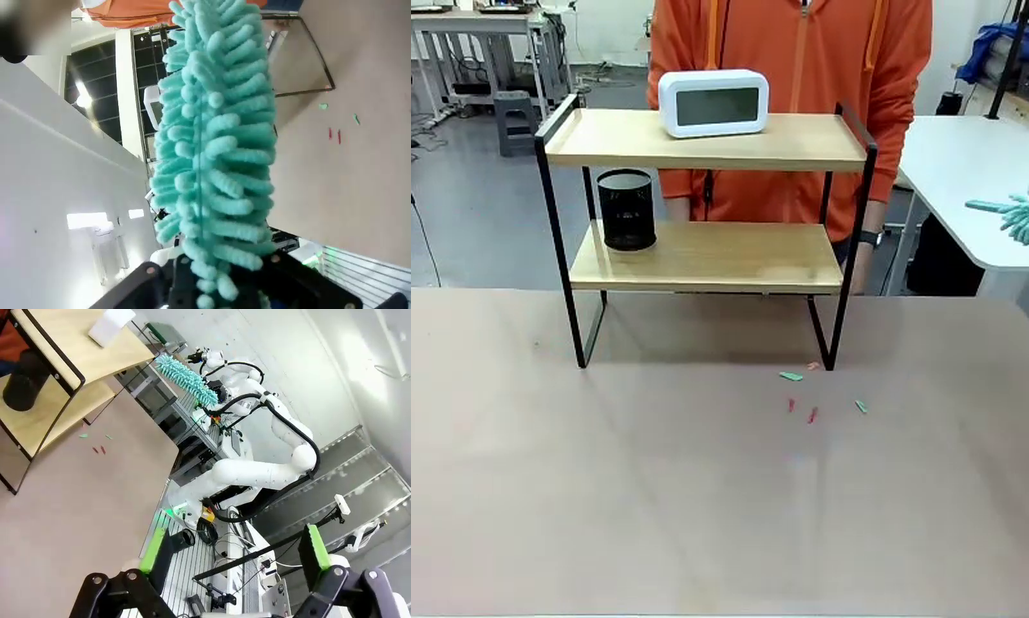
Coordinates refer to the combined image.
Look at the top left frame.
(1) What is the distance between the camera and the duster at <215, 148>, in m?
Solution: 0.10 meters.
(2) What is the distance between the camera and the point at <242, 248>, in m?
Solution: 0.10 meters.
(3) What is the distance between the camera and the point at <111, 66>, in m?
Solution: 5.82 meters.
(4) What is the distance between the camera and the point at <130, 104>, in m?
Solution: 5.73 meters.
